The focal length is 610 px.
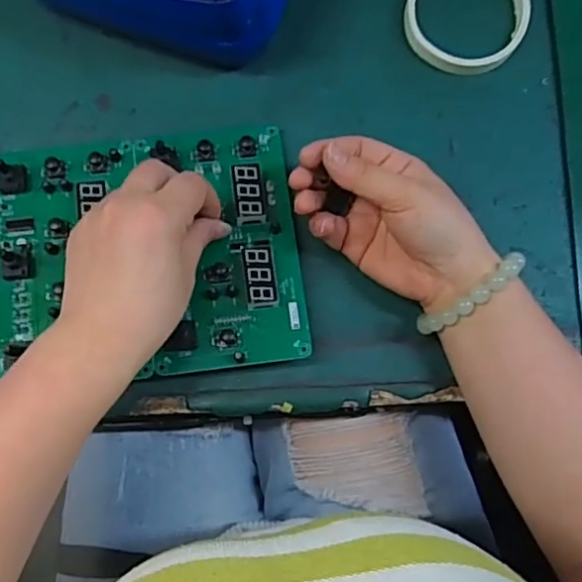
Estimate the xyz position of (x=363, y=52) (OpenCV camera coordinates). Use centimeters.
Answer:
(5.3, -17.2, 46.2)

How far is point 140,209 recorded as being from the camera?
330 mm

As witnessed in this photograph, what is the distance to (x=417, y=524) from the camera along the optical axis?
275mm

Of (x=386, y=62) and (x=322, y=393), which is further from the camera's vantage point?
(x=386, y=62)

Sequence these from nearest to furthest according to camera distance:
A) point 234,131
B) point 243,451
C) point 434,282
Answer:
point 434,282 < point 234,131 < point 243,451

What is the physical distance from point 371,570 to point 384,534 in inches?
0.87

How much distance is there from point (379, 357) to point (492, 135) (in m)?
0.18

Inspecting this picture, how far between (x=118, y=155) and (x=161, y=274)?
137 mm

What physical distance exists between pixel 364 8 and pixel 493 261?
0.708ft

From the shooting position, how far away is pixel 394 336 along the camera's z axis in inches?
16.32

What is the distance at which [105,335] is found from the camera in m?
0.32

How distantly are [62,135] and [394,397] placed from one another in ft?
0.96

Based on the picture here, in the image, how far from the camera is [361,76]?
0.46 meters

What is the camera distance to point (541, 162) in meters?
0.45

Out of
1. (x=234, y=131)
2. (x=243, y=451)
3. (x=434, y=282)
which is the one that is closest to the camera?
(x=434, y=282)

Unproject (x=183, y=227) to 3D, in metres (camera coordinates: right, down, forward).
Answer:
(-0.059, -0.034, 0.337)

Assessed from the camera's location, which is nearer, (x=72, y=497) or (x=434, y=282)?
(x=434, y=282)

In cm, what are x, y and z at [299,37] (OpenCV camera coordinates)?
(0.6, -18.3, 46.2)

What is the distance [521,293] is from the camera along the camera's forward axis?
0.37 meters

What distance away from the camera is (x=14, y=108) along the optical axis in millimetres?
436

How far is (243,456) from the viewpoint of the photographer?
19.63 inches

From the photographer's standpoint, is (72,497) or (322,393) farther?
(72,497)
